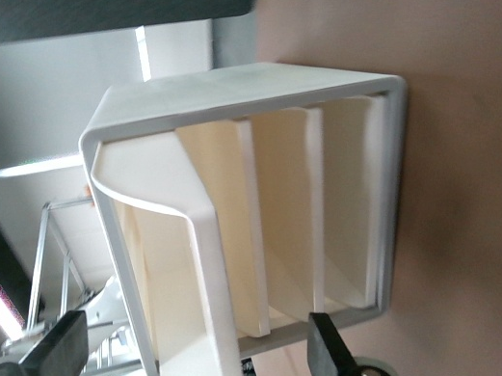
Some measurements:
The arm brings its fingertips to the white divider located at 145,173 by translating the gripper 3.7 centimetres left, 6.7 centimetres up and 7.9 centimetres forward.
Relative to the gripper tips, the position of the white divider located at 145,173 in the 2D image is higher.
